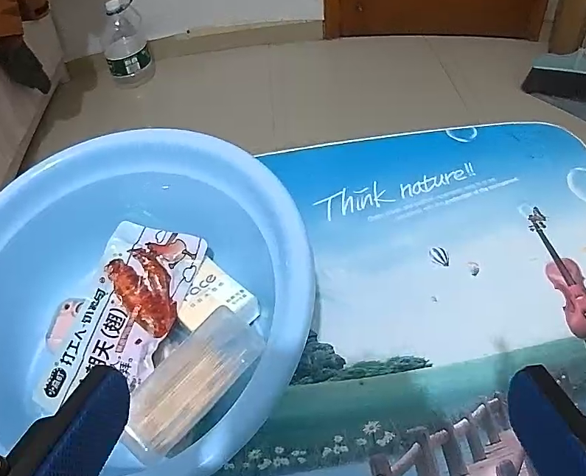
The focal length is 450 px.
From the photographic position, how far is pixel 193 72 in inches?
59.18

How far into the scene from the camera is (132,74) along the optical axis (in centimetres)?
142.9

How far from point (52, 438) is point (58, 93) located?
5.809 feet

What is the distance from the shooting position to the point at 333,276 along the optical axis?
34.3cm

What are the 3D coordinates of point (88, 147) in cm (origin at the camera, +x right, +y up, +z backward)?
(-15.3, 6.7, -31.0)

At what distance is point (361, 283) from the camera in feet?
1.11

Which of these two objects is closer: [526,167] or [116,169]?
[116,169]

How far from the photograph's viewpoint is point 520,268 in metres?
0.34

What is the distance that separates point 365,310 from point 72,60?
1.69 m

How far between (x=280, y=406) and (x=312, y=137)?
1068 mm

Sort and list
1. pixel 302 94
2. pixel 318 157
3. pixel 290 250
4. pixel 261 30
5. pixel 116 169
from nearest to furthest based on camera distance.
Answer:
1. pixel 290 250
2. pixel 116 169
3. pixel 318 157
4. pixel 302 94
5. pixel 261 30

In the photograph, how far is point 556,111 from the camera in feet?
4.28

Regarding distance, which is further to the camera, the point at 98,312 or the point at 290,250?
the point at 98,312

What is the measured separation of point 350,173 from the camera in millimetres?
410

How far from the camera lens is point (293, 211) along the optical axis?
0.26 m

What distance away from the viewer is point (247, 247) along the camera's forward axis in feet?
0.99

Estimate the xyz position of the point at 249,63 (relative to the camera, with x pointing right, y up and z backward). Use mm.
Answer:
(-158, 617, -1515)

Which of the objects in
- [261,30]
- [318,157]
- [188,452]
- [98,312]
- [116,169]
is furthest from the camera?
[261,30]

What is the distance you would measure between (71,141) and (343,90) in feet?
2.97

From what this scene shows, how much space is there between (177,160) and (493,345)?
0.26 meters

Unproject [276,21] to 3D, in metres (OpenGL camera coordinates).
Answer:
(-0.067, 0.793, -1.527)

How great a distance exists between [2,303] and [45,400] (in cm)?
9.1

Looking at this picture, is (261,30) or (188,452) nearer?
(188,452)
